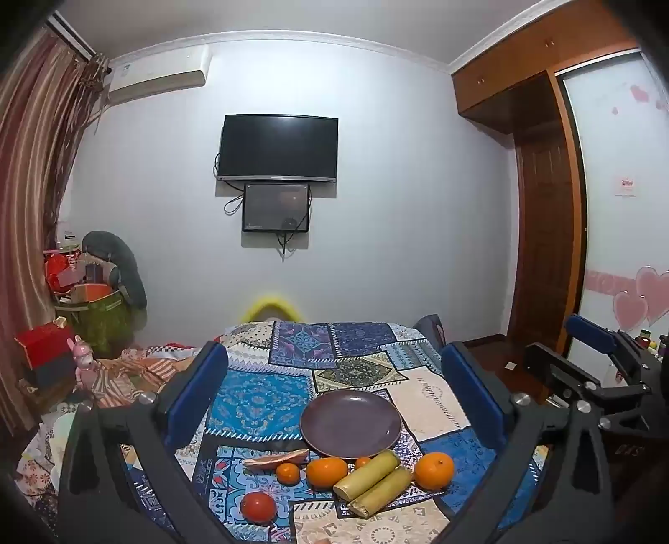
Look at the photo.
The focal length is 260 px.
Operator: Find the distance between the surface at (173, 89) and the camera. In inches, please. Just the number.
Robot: 48.4
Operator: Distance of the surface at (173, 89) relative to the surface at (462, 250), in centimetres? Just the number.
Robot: 254.4
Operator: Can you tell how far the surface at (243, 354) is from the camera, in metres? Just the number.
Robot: 0.683
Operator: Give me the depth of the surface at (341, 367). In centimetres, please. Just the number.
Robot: 72.1
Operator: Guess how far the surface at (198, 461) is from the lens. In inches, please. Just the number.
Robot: 11.8
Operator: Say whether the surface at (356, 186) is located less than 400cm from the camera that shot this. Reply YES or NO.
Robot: YES
